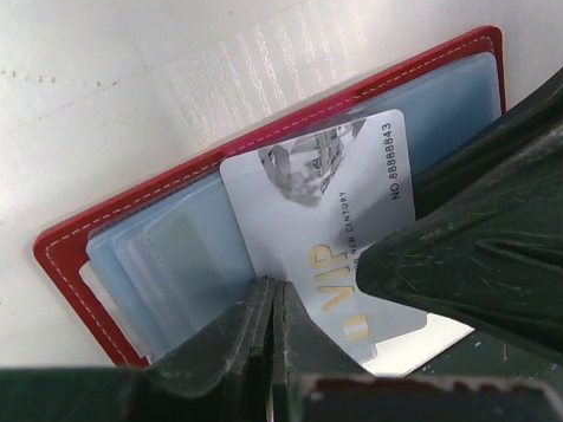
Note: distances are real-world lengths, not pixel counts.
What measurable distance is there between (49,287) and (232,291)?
5.3 centimetres

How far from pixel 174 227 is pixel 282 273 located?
0.122 feet

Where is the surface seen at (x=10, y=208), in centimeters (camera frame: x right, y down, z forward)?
(-7.0, -0.1, 11.9)

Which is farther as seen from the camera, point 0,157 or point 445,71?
point 445,71

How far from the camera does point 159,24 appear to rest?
0.12 meters

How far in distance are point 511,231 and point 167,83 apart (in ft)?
0.31

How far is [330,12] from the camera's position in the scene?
5.25 inches

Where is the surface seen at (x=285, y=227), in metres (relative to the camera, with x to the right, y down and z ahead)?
(0.001, 0.005, 0.140)

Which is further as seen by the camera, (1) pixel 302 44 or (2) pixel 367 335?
(2) pixel 367 335

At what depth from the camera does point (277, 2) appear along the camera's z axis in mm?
127

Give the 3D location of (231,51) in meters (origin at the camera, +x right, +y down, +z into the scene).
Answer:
(-0.013, -0.043, 0.127)

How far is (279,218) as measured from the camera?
0.454 ft

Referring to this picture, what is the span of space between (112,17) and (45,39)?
0.02 m

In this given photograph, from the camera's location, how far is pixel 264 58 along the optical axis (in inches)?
5.16

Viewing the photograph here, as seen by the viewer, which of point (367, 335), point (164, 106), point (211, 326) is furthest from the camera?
point (367, 335)

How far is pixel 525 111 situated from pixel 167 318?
0.398 feet

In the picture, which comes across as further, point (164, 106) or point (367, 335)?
point (367, 335)

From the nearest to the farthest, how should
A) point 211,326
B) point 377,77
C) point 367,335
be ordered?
point 211,326 < point 377,77 < point 367,335

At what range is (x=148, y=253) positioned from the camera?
0.435ft

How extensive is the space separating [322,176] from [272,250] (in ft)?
0.09

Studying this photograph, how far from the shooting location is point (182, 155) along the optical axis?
13.2 centimetres

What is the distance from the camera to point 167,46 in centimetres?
12.0

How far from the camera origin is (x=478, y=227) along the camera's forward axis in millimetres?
116
